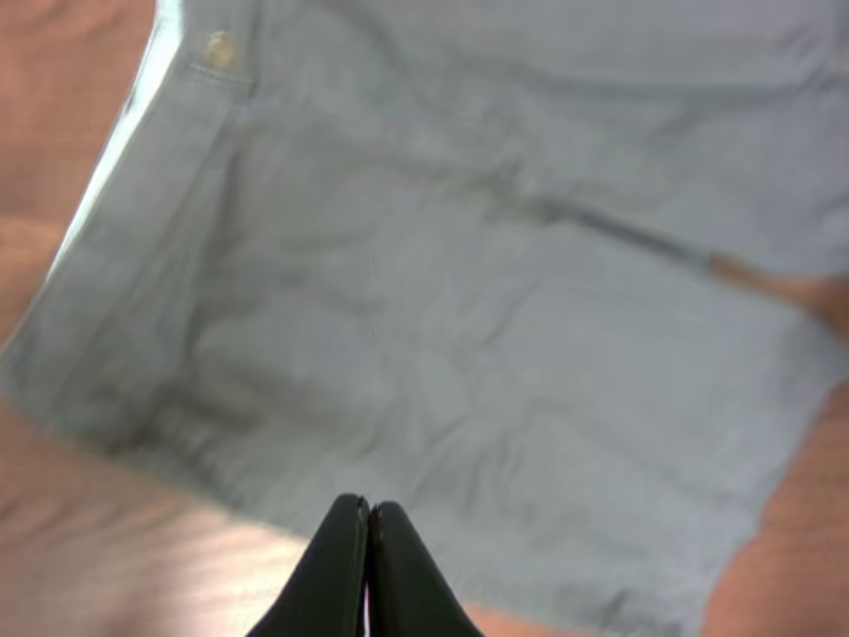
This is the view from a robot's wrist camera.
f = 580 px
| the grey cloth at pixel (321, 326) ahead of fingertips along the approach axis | 10 inches |
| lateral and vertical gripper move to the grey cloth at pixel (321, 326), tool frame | 1 inch left / 3 inches down |
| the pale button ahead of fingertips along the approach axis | 11 inches |
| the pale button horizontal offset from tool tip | 3 inches left |
